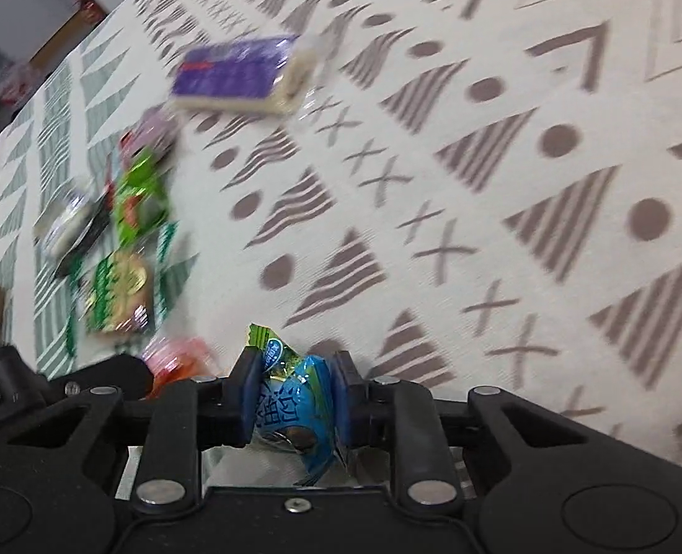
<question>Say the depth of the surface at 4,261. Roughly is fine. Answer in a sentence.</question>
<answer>From the lens, the surface at 4,261 is about 14 in away.</answer>
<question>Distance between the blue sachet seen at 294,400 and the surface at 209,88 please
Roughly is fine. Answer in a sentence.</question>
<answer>The actual distance between the blue sachet seen at 294,400 and the surface at 209,88 is close to 9 in.</answer>
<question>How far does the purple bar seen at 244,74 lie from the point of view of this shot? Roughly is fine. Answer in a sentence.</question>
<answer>The purple bar seen at 244,74 sits 10 in from the camera.</answer>
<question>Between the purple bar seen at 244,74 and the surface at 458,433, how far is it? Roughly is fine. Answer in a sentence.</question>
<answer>The estimated distance from the purple bar seen at 244,74 to the surface at 458,433 is 9 in.</answer>
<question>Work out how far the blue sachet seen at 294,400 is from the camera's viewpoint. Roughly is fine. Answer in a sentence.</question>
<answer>The blue sachet seen at 294,400 lies at roughly 5 in from the camera.</answer>
